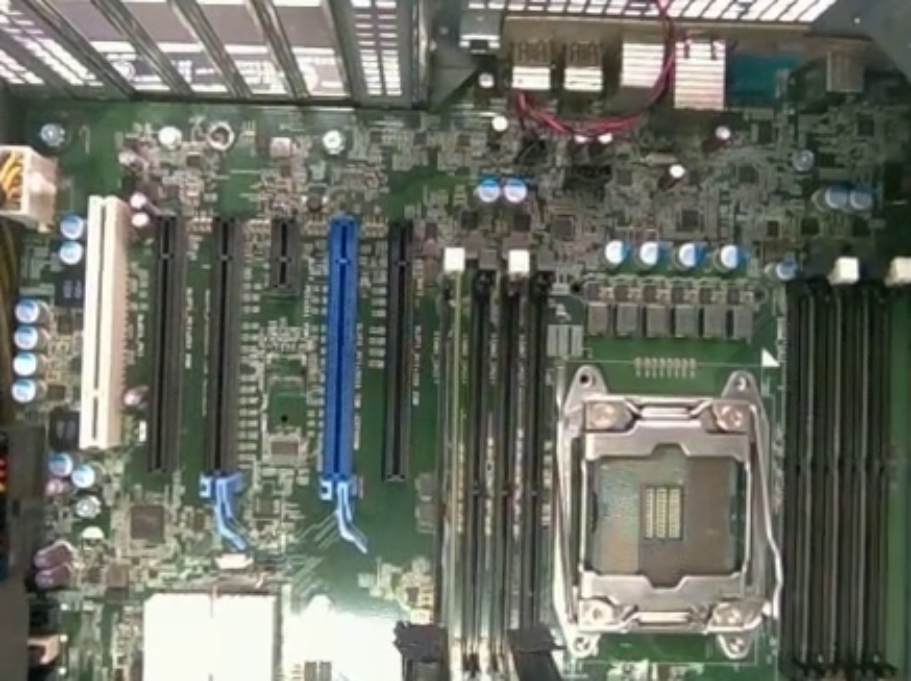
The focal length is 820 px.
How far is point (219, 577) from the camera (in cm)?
29.2
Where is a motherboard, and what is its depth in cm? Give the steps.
Pixel: (365, 373)
Endpoints: (53, 473), (903, 450)
Span in pixels = √((903 − 53)² + (473 − 450)²) = 850 px
Physical span ≈ 30.5 cm
Depth = focal length × physical span ÷ span in pixels = 820 × 30.5 ÷ 850 = 29.4 cm
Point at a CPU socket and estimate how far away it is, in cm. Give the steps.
Pixel: (668, 546)
Endpoints: (666, 631), (670, 395)
Span in pixels = √((670 − 666)² + (631 − 395)²) = 236 px
Physical span ≈ 8.4 cm
Depth = focal length × physical span ÷ span in pixels = 820 × 8.4 ÷ 236 = 29.2 cm
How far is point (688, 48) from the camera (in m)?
0.272
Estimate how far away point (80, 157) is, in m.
0.295
